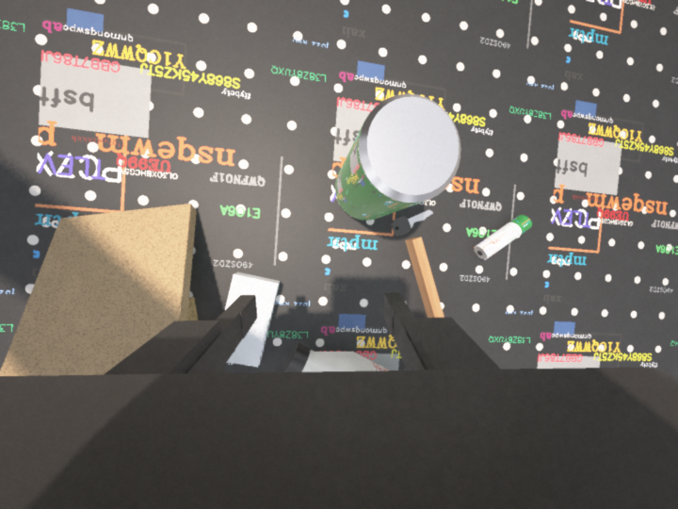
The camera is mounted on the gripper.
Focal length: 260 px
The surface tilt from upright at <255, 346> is 90 deg.
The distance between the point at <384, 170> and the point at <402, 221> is 134 millimetres.
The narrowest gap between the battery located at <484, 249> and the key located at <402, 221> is 61 millimetres.
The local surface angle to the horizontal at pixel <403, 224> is 1 deg.
